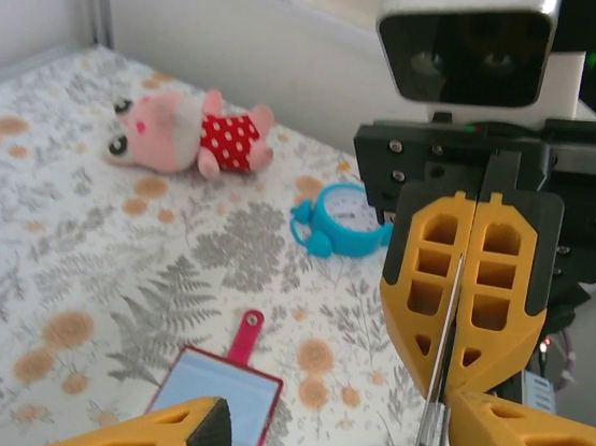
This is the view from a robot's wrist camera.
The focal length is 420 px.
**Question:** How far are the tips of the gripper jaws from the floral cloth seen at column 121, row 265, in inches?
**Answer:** about 16.8 in

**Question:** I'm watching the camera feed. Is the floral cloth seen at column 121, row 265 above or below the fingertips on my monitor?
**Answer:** above

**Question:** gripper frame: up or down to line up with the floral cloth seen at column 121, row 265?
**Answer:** down

